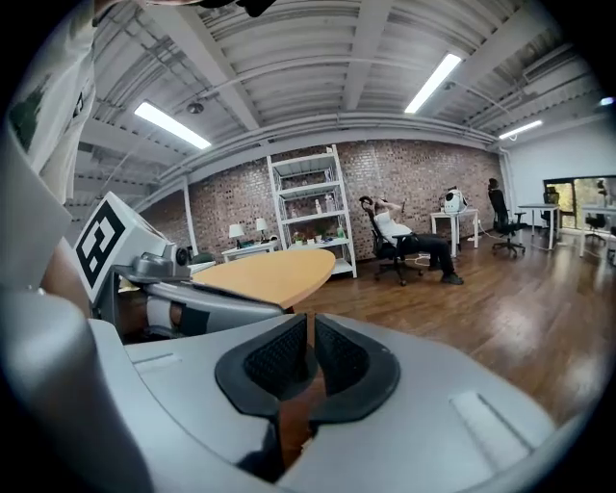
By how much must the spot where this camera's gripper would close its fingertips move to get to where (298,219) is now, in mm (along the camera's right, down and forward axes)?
(-140, -384, 1864)

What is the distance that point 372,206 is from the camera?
242.6 centimetres

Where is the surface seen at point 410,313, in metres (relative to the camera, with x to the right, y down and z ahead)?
(0.897, 0.626, 1.062)

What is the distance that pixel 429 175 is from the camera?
2.317 metres

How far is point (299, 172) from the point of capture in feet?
7.955

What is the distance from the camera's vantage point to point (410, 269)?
1719mm

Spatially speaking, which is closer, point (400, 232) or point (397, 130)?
point (400, 232)

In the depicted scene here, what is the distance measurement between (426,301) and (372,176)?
2225mm

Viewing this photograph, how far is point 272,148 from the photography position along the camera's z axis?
2.431 metres

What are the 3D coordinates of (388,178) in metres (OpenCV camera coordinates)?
(1.487, -1.217, 2.410)

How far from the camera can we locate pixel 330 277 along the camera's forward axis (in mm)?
2309

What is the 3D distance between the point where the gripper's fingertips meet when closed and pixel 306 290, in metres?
0.305

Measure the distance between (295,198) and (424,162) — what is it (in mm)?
2773

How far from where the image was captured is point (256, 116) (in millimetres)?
1778

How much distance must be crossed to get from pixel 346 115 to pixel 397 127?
1.261 m

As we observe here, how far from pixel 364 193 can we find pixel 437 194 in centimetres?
166.9

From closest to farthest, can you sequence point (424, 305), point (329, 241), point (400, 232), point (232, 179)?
point (424, 305) → point (400, 232) → point (329, 241) → point (232, 179)

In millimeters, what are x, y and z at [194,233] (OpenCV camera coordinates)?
(-2586, -216, 2773)

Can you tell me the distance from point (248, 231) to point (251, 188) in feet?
2.773

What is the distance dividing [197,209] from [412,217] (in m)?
4.502

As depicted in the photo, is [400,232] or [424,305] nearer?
[424,305]

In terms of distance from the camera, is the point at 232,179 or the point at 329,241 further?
the point at 232,179

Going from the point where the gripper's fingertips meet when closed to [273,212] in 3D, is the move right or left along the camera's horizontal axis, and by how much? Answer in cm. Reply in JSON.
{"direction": "left", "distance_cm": 65.9}

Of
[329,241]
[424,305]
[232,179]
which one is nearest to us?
[424,305]

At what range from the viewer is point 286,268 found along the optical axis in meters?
0.652

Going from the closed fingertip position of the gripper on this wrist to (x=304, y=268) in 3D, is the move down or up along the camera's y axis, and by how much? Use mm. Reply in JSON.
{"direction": "down", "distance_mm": 52}

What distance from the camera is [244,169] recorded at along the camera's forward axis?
2546mm
